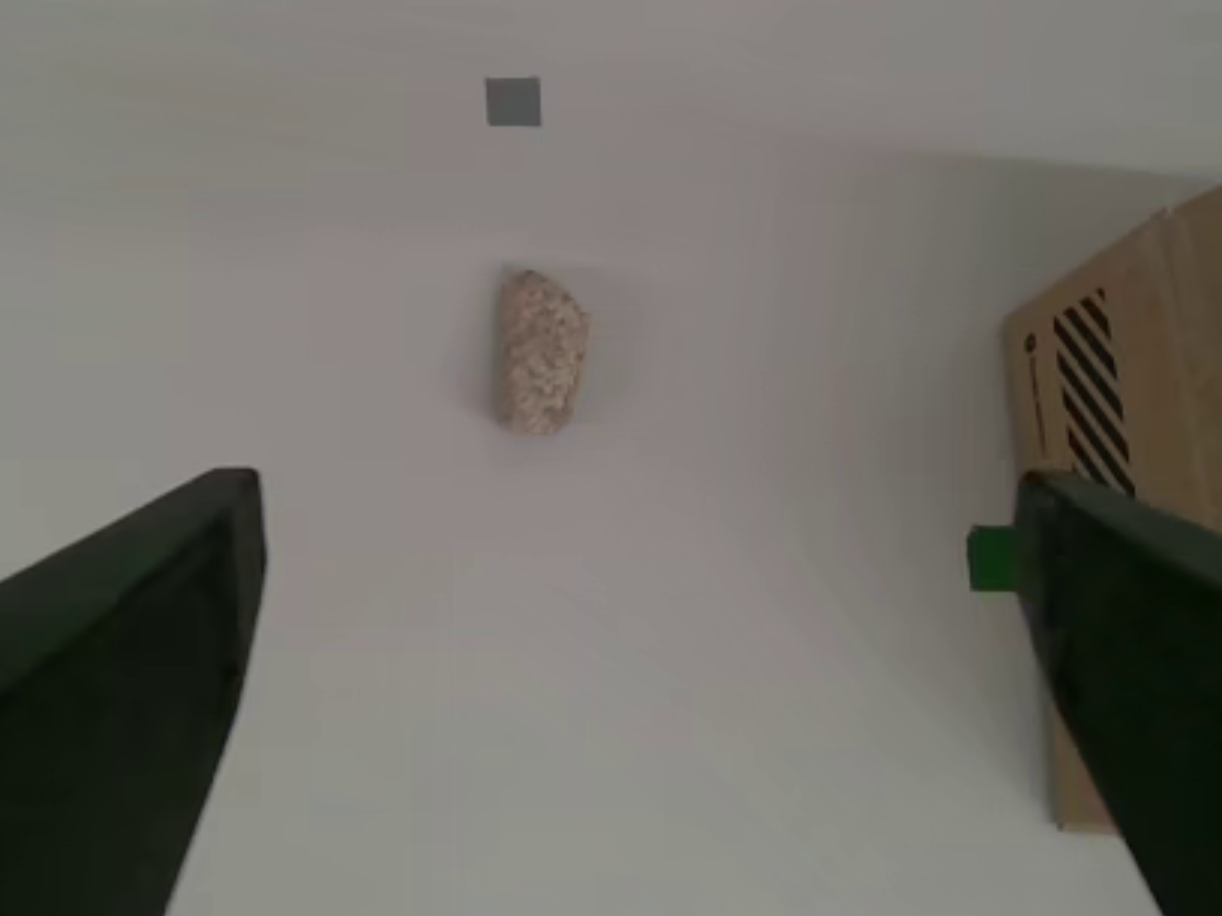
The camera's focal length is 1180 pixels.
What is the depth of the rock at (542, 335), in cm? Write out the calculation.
True span ~ 5.8 cm
Opposite edges: (539, 434), (544, 278)
Span in the image = sqrt((544 - 539)**2 + (434 - 278)**2) = 156 px
Depth = focal length * true span / span in the image = 1180 * 5.8 / 156 = 43.9 cm
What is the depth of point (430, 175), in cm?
47.1
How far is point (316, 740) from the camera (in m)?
0.398
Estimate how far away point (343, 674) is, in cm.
40.6
